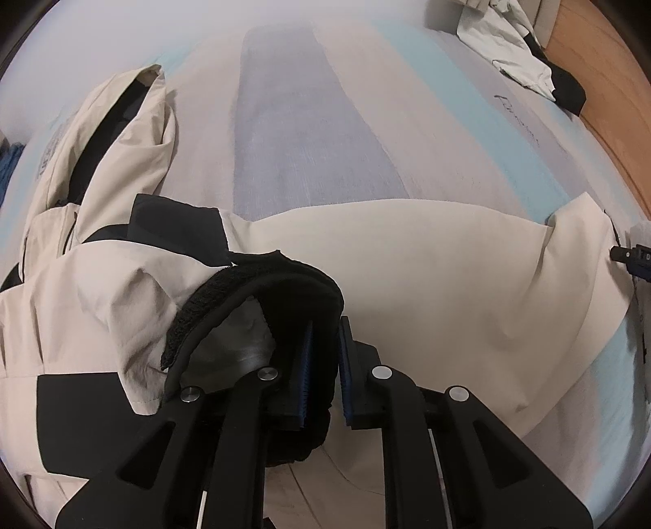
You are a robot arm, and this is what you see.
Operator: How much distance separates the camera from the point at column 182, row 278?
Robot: Approximately 7.9cm.
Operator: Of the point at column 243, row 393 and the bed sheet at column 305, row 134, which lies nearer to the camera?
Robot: Looks like the point at column 243, row 393.
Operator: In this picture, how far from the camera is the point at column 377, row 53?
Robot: Looks like 32.2cm.
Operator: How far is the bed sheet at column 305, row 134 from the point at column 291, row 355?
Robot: approx 21.2cm
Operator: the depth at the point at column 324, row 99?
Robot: Around 25.2cm.
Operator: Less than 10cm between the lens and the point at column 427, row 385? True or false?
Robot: False
